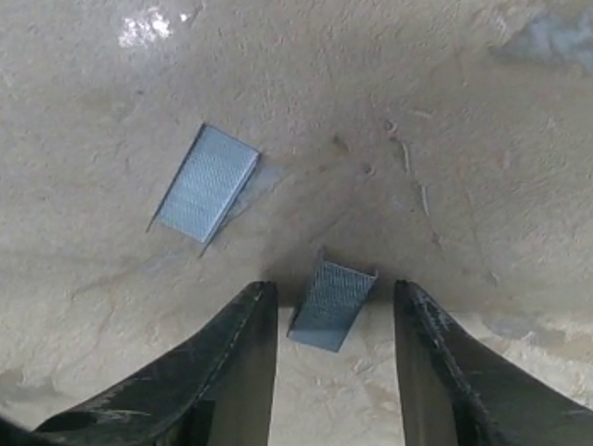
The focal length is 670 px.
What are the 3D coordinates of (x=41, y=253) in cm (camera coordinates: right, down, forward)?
(-5.7, 0.7, 15.4)

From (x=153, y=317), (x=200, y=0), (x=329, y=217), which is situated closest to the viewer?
(x=200, y=0)

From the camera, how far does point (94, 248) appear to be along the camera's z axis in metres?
0.151

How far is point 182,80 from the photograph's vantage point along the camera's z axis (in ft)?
0.412

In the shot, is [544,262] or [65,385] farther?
[65,385]

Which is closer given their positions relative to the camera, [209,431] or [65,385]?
[209,431]

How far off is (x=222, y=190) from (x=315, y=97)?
1.12 inches

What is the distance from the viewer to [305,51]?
0.119 meters

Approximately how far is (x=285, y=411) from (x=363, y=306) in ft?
0.141

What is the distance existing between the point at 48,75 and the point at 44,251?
44 millimetres

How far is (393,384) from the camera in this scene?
0.166 metres

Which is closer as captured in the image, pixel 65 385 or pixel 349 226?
pixel 349 226

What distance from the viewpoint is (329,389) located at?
16.9 cm

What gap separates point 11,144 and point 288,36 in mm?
62

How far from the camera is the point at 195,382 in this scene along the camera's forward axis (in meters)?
0.090

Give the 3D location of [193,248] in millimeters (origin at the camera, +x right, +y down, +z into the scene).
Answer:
(-22, 6, 148)

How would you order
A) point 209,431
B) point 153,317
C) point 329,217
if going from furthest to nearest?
point 153,317
point 329,217
point 209,431

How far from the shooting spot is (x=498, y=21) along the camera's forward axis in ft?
0.368

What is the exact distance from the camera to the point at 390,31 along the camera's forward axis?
0.115 meters

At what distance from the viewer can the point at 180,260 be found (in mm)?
150

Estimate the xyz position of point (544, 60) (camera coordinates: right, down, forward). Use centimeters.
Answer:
(4.4, -2.9, 11.5)

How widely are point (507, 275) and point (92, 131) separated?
0.091m

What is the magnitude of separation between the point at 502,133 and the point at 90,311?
10.3 cm
